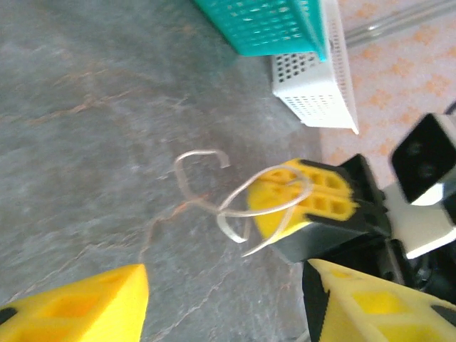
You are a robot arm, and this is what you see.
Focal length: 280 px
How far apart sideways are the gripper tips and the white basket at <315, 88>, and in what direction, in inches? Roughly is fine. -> 5 inches to the right
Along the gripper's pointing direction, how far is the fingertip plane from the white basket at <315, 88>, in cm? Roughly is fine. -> 36 centimeters
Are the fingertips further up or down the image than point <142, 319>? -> Up
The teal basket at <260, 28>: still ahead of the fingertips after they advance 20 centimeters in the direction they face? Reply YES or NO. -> YES
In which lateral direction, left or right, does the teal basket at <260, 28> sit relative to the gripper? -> Right
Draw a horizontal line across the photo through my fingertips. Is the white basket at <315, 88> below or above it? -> Above
